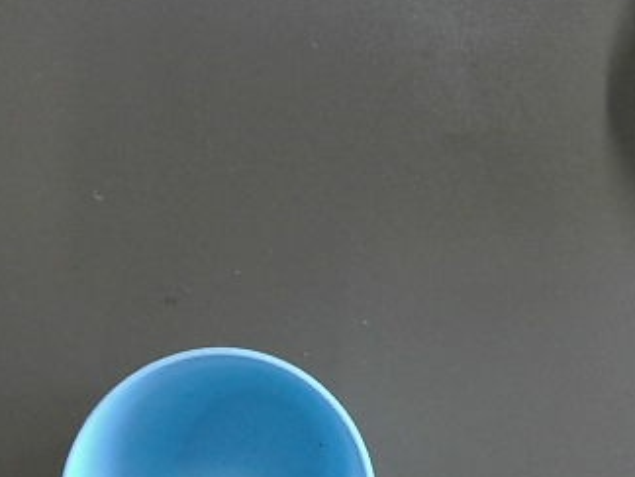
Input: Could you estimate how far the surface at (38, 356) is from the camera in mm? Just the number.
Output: 312
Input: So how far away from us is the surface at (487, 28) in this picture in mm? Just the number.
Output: 322
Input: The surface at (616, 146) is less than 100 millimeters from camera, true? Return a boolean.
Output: False
